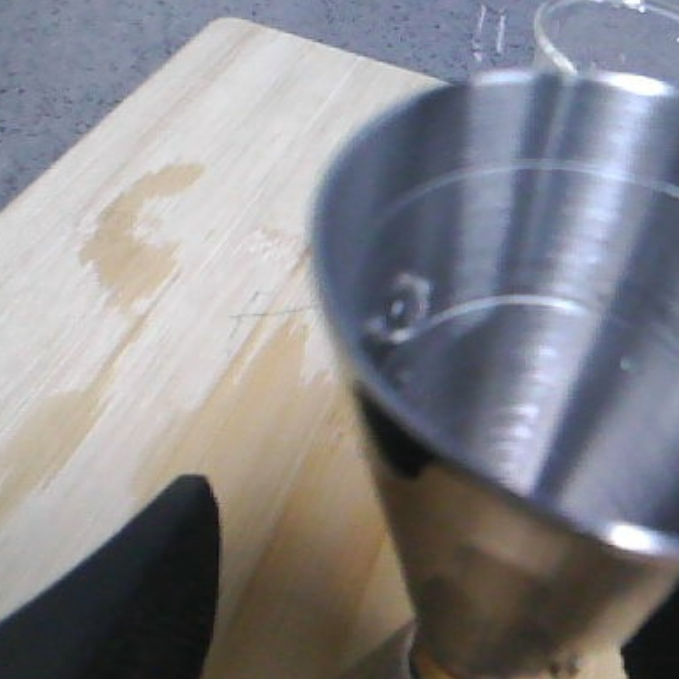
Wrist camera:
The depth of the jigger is 8.8 cm.
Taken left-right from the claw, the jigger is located 2.2 cm to the right.
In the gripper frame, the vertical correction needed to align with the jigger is 3.6 cm up.
